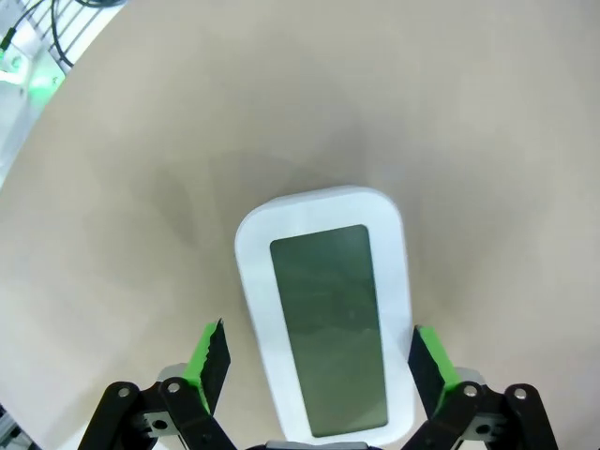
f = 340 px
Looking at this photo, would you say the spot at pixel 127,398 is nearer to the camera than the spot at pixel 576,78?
Yes.
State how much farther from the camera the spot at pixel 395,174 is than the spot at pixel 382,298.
3.3 cm farther.
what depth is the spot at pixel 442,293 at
Around 18.2 cm.
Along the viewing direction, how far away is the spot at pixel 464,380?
The depth is 9.1 cm.
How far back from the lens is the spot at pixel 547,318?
That's 18.3 cm.
